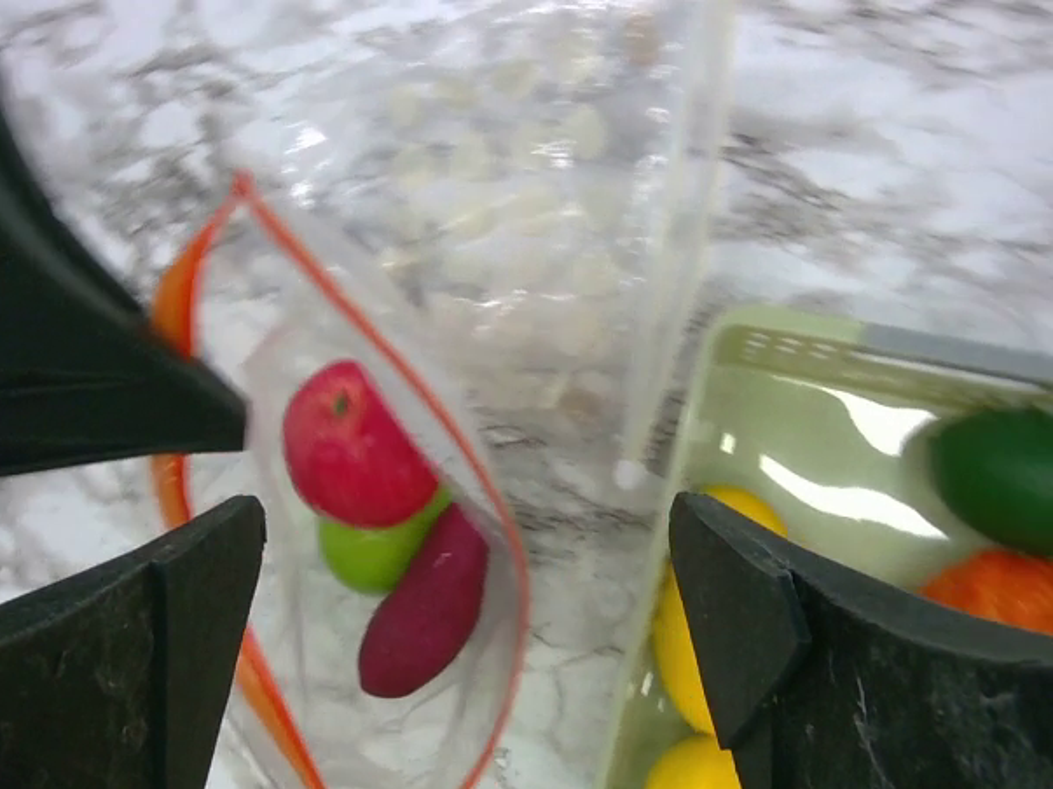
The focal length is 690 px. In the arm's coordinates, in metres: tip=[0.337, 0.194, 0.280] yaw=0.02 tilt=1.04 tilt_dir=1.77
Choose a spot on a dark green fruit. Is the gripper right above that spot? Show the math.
Dark green fruit: pixel (989, 458)
Where the gripper would land: (612, 508)
Offset right in the image: about 0.173 m
Offset up in the image: about 0.020 m
Image right, in the arm's axes = (cos(yaw), sin(yaw)) = (cos(0.02), sin(0.02)) = (1.000, 0.020)
Image up, in the arm's axes = (-sin(yaw), cos(yaw)) = (-0.020, 1.000)
Move = offset right * image right + offset up * image up = 0.173 * (1.000, 0.020) + 0.020 * (-0.020, 1.000) = (0.173, 0.023) m
Target = tip + move = (0.337, 0.194) + (0.173, 0.023) = (0.510, 0.217) m
Distance to move = sqrt(0.173^2 + 0.023^2) = 0.175 m
Lined up (within 0.02 m)? 0.175 >= 0.02, so no
